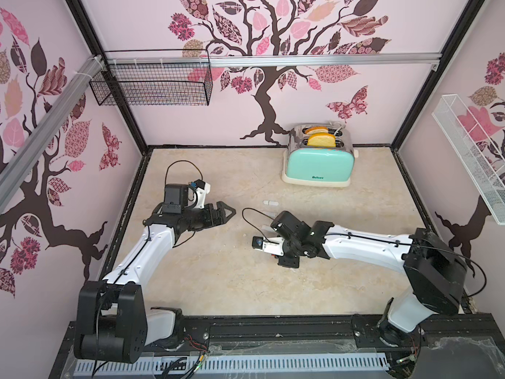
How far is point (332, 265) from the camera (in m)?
0.88
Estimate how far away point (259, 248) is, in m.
0.76
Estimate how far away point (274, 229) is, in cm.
69.4
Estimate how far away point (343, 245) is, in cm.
56.4
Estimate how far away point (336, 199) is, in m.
1.05
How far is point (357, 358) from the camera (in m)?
0.72
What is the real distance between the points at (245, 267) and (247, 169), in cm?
42.9
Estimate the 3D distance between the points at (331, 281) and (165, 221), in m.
0.56
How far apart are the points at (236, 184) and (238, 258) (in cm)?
30.9
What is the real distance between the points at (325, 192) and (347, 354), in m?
0.54
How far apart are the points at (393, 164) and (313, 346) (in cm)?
81.4
